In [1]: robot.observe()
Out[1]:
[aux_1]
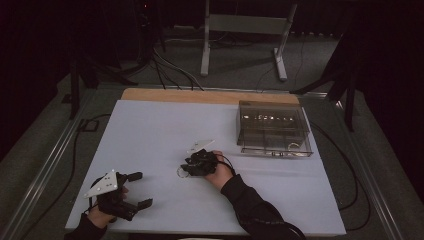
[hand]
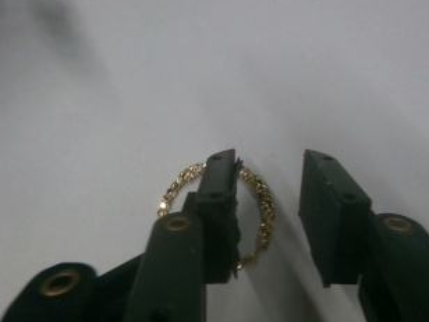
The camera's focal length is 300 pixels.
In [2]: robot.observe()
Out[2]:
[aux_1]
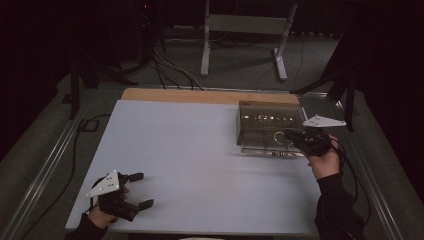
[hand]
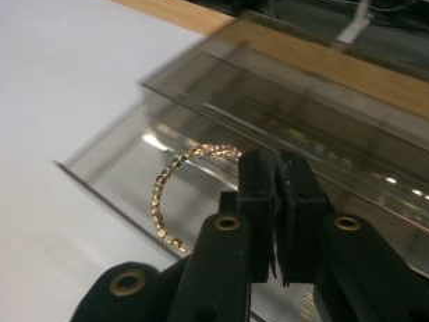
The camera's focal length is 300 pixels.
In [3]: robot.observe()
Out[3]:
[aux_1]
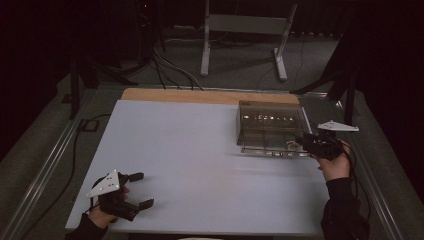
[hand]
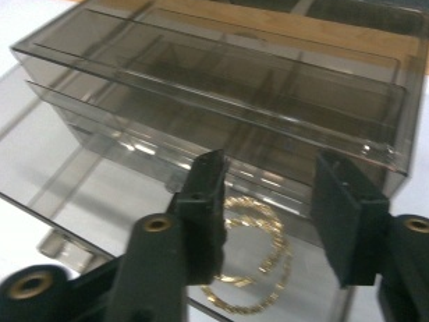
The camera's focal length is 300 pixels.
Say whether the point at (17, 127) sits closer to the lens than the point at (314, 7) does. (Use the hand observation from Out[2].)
Yes
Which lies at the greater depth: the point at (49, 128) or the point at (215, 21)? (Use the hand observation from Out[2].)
point at (215, 21)
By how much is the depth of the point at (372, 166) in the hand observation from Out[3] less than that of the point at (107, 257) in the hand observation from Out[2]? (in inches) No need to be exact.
5
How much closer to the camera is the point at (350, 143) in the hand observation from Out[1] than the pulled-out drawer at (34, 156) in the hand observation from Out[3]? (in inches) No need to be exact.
6
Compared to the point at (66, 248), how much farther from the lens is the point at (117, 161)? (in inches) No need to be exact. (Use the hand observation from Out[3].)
5
